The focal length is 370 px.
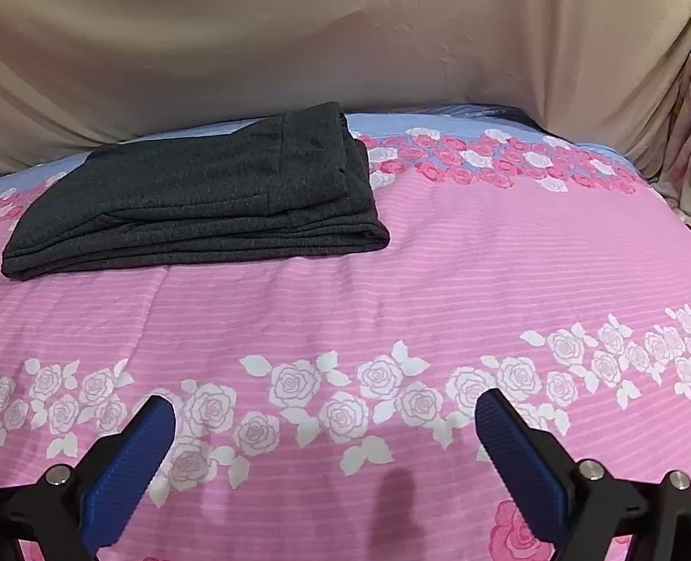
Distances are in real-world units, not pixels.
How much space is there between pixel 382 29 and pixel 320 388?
0.38 m

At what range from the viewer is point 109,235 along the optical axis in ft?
0.71

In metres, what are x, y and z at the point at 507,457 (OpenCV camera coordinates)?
(0.046, 0.048, 0.087)

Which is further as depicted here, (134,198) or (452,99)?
(452,99)

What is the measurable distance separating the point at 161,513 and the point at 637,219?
0.45 metres

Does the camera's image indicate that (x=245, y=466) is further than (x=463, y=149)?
No

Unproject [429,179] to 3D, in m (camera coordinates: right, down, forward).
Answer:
(0.076, -0.090, 0.319)

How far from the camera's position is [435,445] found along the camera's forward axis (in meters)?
0.14

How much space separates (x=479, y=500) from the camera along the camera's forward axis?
0.392 ft

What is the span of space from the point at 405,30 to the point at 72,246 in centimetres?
39.5

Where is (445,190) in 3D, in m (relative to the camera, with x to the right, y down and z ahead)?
(0.088, -0.079, 0.309)

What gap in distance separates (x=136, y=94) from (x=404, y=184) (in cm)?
35.1

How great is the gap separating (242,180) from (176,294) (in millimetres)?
92

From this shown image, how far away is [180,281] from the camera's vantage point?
0.22 metres

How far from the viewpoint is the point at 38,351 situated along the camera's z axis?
16.5cm

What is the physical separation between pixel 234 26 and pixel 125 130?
23.3cm

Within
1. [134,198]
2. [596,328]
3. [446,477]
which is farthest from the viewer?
[134,198]

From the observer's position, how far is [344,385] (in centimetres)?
16.1

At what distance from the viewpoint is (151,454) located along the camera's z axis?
0.09 m

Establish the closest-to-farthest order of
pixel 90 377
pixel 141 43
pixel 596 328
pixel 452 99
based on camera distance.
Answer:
pixel 90 377, pixel 596 328, pixel 141 43, pixel 452 99

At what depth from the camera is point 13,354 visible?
0.16 meters

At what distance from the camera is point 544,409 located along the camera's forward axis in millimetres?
149
